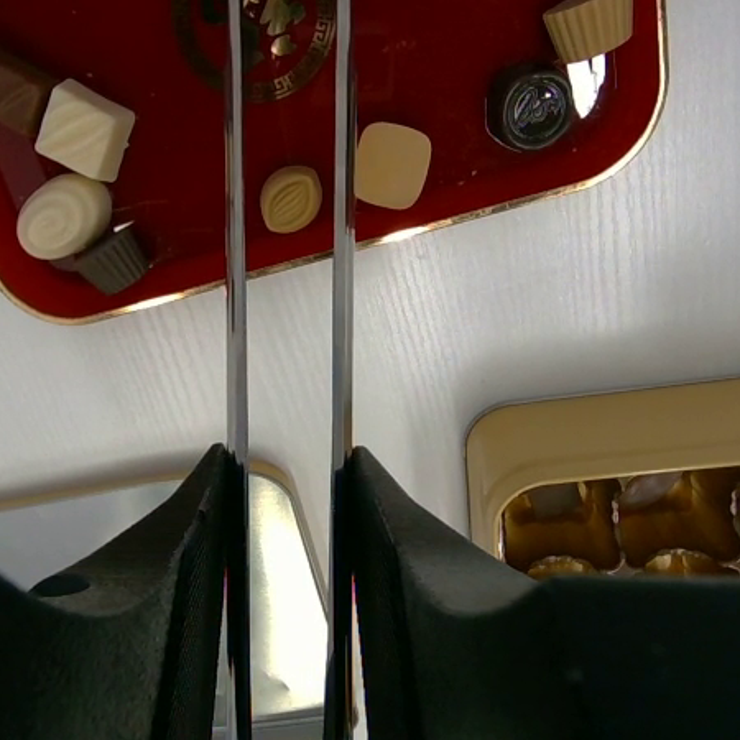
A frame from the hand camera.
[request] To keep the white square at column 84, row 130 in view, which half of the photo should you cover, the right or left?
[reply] right
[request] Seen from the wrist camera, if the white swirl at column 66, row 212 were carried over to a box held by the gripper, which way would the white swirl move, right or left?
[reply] right
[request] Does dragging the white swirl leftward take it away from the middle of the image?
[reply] yes
